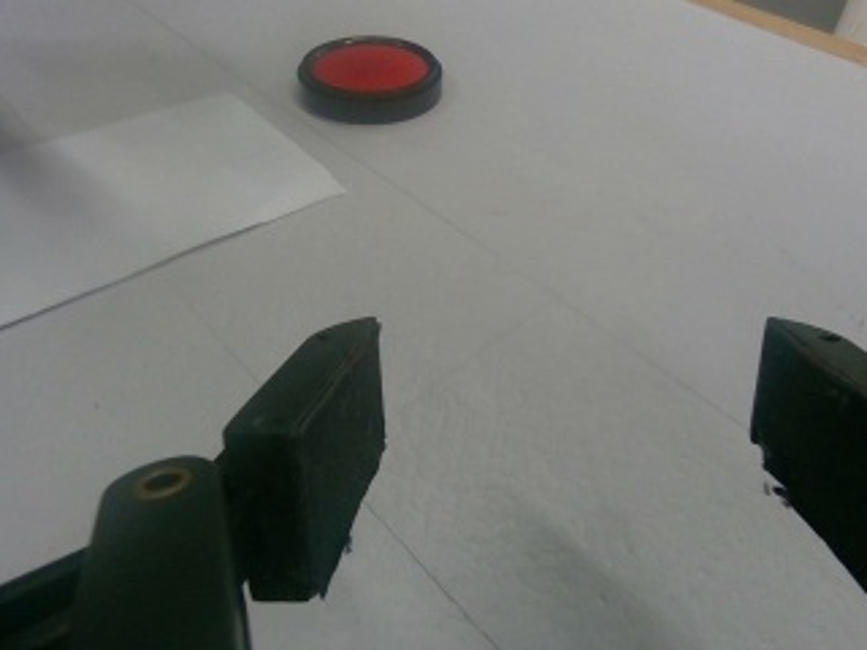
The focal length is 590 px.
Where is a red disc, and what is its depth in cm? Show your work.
Pixel: (364, 66)
Endpoints: (312, 67), (426, 67)
Size in the image = 426 − 312 = 114 px
Physical size ≈ 5.4 cm
Depth = focal length × physical size ÷ size in the image = 590 × 5.4 ÷ 114 = 27.9 cm
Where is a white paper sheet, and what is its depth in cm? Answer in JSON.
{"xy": [71, 209], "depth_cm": 21.5}
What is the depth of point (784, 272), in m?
0.221
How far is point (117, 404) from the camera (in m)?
0.162
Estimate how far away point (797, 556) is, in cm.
14.6
